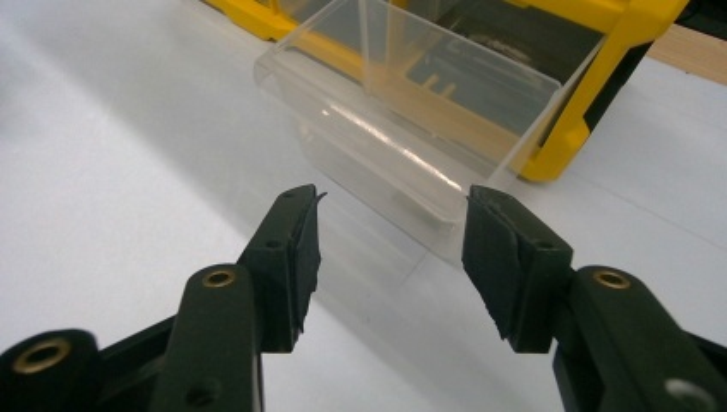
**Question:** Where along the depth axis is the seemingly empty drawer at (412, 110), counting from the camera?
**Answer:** 26.2 cm

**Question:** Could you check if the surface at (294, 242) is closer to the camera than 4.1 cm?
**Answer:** No

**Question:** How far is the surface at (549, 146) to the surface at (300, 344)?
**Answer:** 17.8 cm

